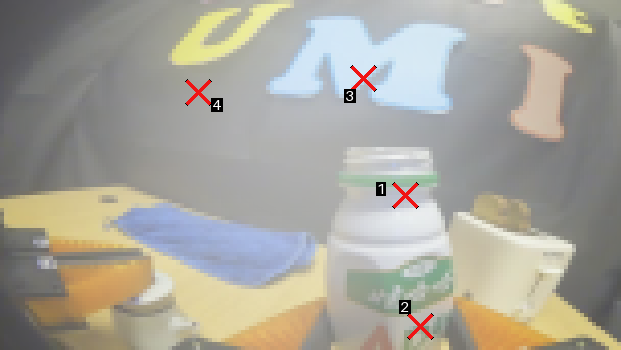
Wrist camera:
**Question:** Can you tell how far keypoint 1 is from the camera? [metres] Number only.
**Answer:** 0.09

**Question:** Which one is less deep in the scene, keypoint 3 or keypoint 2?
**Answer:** keypoint 2

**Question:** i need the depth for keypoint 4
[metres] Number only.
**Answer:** 0.58

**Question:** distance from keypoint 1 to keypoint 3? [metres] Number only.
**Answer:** 0.45

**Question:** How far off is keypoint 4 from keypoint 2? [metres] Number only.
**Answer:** 0.69

